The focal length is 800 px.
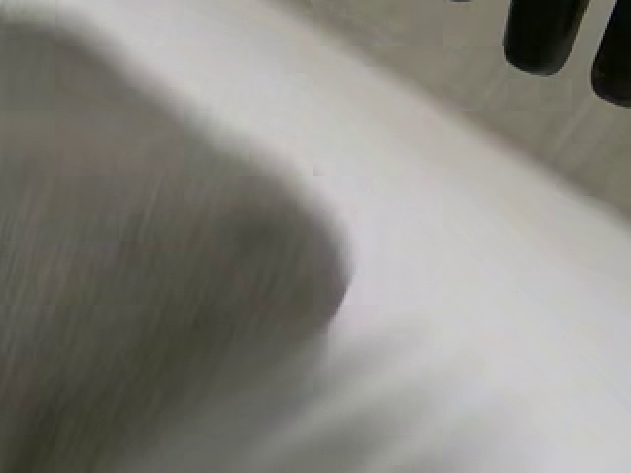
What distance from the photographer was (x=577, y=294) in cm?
47.4

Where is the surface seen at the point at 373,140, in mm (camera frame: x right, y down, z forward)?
(40, -66, 553)

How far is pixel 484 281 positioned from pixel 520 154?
25.2cm

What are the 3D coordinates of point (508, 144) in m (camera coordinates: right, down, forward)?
(0.160, -0.076, 0.668)

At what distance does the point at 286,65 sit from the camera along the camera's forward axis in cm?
61.6

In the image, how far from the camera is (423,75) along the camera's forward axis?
2.314 ft

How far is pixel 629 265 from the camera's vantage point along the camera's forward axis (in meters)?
0.548

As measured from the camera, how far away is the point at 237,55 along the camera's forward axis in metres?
0.592

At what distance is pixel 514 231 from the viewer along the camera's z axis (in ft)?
1.696

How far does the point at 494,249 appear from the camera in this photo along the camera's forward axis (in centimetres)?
47.8

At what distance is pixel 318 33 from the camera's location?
2.428 ft

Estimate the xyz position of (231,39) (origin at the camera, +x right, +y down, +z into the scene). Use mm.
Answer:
(-65, -152, 622)

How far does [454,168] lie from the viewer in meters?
0.573
